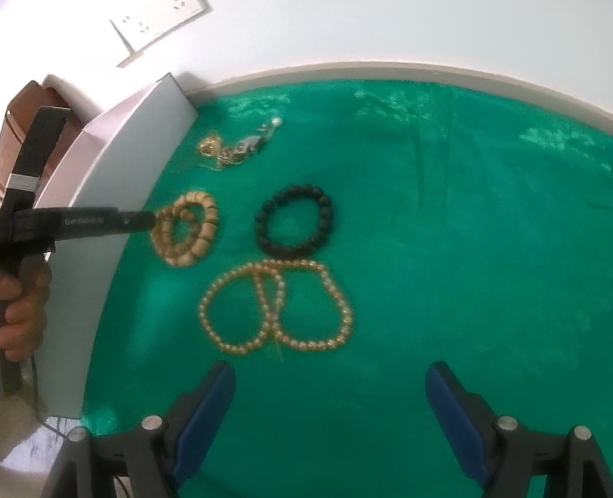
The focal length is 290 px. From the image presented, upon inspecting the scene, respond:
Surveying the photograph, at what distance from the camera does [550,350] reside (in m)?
0.139

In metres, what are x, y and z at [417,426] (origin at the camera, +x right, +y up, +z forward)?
(0.070, -0.112, 0.149)

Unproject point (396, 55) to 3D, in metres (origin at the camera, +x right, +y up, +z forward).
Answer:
(0.094, 0.221, 0.260)

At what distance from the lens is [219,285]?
245 millimetres

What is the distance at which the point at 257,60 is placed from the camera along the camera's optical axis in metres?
0.326

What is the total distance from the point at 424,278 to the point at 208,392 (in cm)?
16.4

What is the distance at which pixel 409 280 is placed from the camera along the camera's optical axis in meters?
0.198

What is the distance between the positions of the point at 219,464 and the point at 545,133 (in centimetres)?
42.9

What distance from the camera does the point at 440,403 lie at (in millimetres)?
84

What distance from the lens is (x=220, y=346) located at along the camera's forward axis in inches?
8.57

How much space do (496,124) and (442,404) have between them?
10.84 inches

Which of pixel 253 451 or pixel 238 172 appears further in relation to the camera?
pixel 238 172

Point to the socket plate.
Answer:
[160,19]

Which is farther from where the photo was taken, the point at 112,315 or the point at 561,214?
the point at 112,315

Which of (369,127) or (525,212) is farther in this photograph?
(369,127)

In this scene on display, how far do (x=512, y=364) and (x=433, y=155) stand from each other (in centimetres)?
19.2

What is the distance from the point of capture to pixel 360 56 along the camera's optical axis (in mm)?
279

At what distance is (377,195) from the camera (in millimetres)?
240
